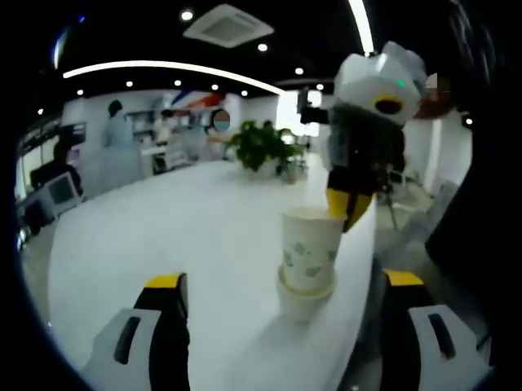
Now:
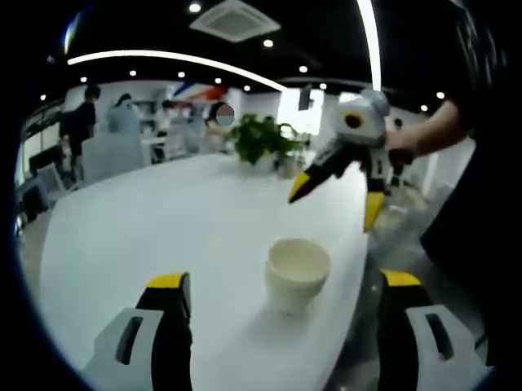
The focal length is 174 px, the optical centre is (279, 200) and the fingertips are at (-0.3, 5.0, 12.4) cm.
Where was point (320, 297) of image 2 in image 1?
[327, 299]
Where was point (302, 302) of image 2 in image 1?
[310, 305]
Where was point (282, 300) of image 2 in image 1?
[291, 305]
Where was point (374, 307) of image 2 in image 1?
[378, 308]
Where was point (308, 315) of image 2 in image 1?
[317, 318]
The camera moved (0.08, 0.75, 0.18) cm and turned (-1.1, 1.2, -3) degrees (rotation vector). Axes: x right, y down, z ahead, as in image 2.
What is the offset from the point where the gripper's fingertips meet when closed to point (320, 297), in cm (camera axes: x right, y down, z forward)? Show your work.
Match in image 1: (327, 299)
Lens distortion: too large to triangulate
Depth by eye ≈ 25.5 cm
Right of the camera ≈ 6.9 cm
Down from the camera ≈ 16.4 cm
From the fingertips = (right, down, depth) - fingertips = (6.9, 16.4, 25.5) - (-0.3, 5.0, 12.4) = (7.2, 11.4, 13.1) cm
Between the fingers? no
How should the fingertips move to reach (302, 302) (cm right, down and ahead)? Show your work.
Match in image 1: (310, 305)
Lens distortion: too large to triangulate
Depth by eye ≈ 18.0 cm
Right of the camera ≈ 2.7 cm
Down from the camera ≈ 12.2 cm
From the fingertips = (right, down, depth) - fingertips = (2.7, 12.2, 18.0) - (-0.3, 5.0, 12.4) = (3.0, 7.2, 5.6) cm
Between the fingers? no
